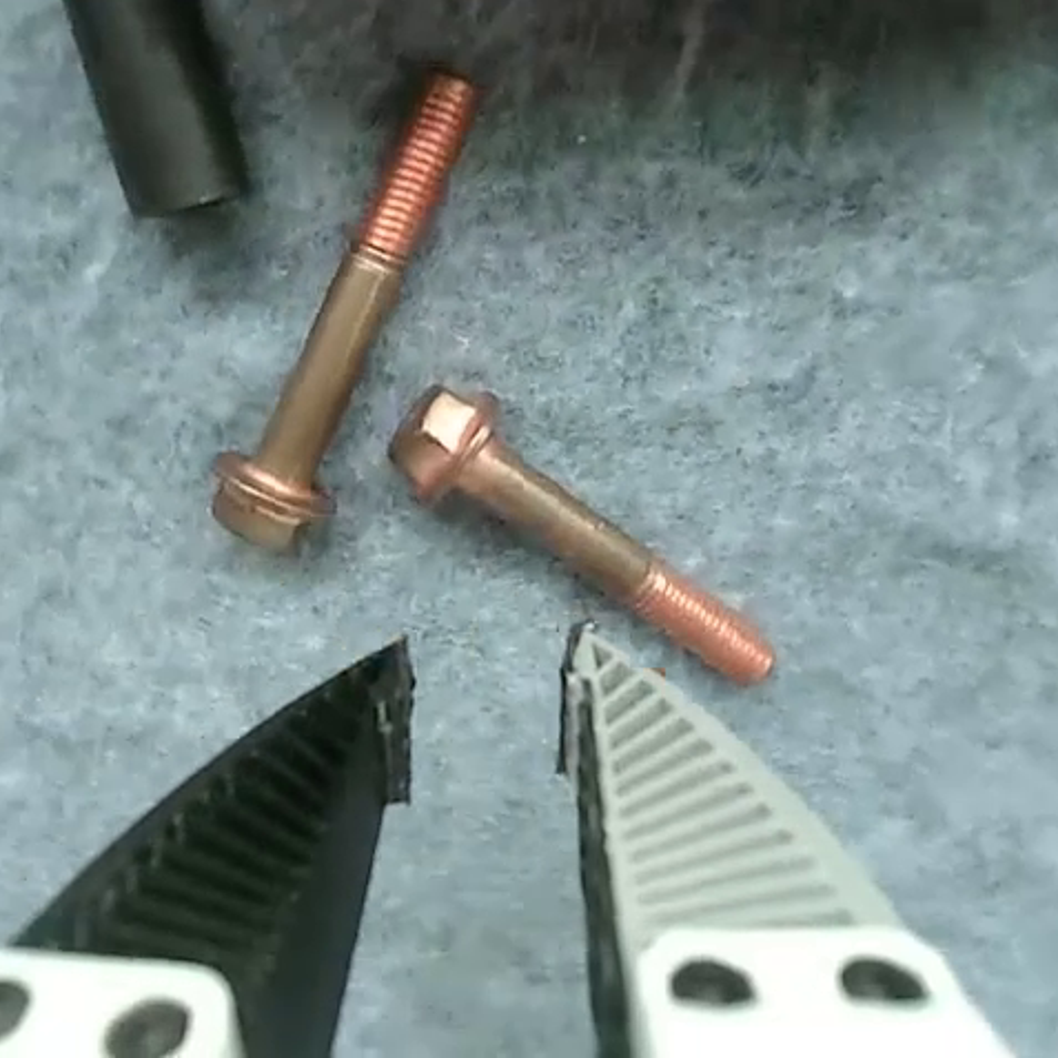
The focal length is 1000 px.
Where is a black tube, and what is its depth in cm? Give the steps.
Pixel: (156, 100)
Opposite edges: (99, 111), (224, 72)
Apparent size = √((224 − 99)² + (111 − 72)²) = 131 px
True size ≈ 1.8 cm
Depth = focal length × true size / apparent size = 1000 × 1.8 / 131 = 13.7 cm
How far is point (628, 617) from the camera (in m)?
0.172
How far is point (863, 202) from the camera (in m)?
0.153
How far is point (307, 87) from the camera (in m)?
0.148
